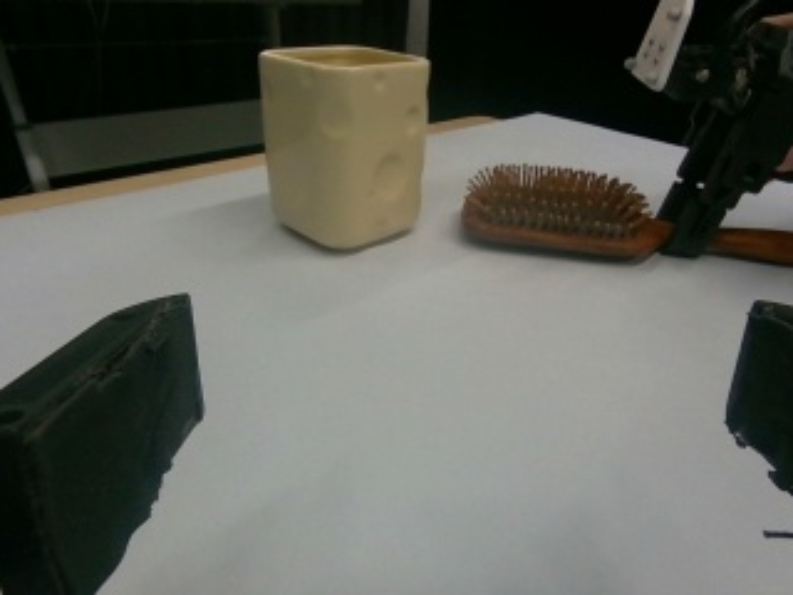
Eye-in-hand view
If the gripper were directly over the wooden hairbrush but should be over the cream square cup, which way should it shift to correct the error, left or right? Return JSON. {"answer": "left"}
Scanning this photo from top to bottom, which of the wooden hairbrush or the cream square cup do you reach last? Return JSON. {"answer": "the wooden hairbrush"}
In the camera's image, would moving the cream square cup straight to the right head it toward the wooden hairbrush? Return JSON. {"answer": "yes"}
